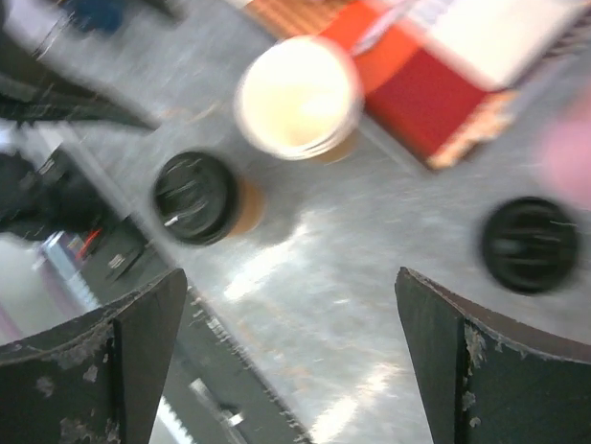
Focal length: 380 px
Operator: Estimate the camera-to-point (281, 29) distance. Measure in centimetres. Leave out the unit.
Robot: 41.2
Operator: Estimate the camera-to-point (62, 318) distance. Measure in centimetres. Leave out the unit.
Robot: 49.6
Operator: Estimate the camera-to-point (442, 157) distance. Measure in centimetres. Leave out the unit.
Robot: 35.1
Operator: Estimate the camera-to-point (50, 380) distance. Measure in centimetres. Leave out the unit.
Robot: 6.7
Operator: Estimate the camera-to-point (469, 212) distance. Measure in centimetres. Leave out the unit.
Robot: 35.2
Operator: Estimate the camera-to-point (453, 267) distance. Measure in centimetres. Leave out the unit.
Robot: 35.4
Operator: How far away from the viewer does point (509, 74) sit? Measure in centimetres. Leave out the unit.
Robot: 34.1
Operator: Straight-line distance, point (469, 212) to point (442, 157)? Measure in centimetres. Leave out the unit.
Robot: 5.8
